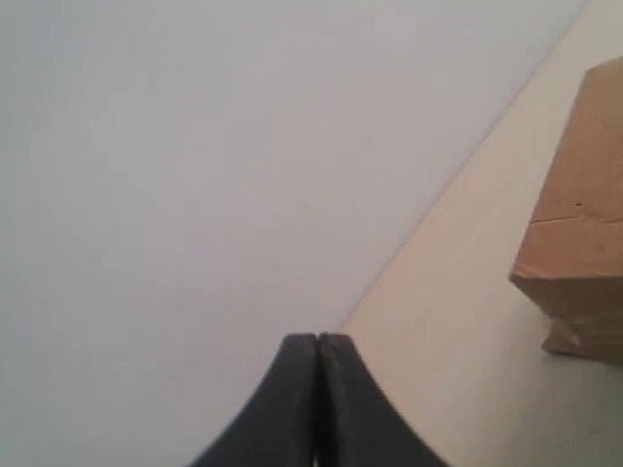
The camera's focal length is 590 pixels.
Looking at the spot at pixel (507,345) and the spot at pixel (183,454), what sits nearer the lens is the spot at pixel (507,345).
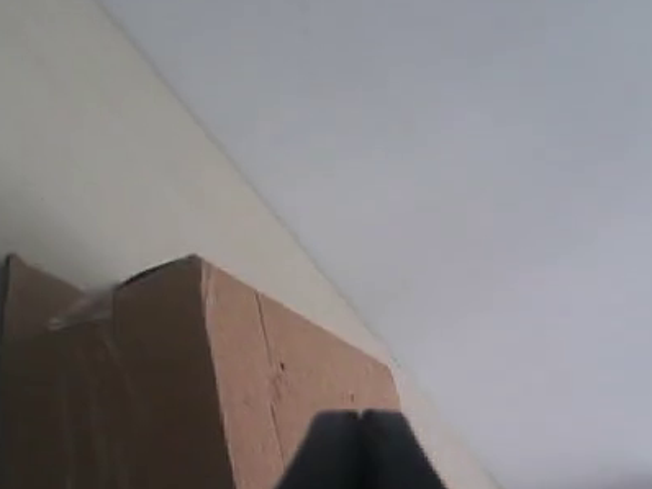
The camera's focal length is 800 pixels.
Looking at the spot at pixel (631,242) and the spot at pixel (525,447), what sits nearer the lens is the spot at pixel (631,242).
